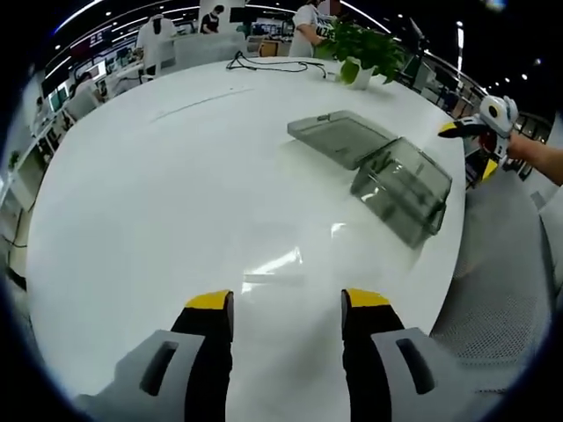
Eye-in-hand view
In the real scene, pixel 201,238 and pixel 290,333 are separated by 0.117 m, point to point.
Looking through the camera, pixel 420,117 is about 0.553 m away.
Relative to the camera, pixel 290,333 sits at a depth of 0.125 m.
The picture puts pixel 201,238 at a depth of 0.164 m.
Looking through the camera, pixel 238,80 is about 0.469 m away.
